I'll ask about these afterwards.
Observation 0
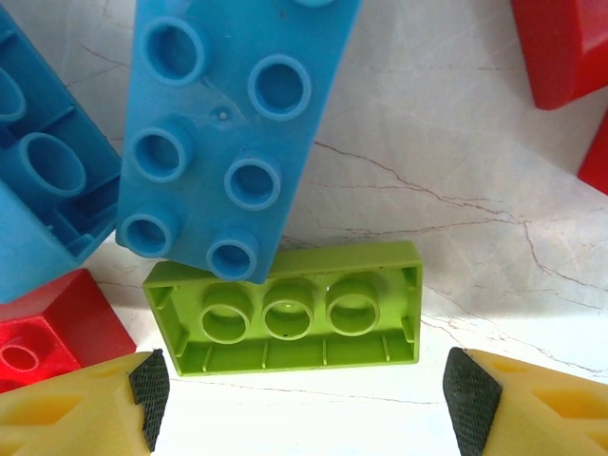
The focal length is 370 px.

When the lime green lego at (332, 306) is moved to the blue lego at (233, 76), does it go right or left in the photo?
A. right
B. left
B
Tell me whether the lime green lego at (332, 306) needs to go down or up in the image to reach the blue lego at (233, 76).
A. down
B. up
B
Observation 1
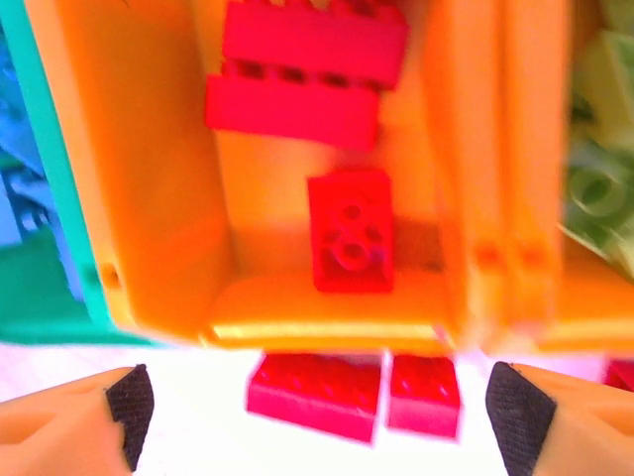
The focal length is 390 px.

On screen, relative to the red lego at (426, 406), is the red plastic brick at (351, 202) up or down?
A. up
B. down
A
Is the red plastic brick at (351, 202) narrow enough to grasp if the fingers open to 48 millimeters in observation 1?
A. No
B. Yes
B
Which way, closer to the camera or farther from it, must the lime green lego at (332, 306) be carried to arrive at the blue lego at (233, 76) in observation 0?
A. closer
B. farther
A
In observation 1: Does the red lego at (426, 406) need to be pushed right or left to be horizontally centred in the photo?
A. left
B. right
A
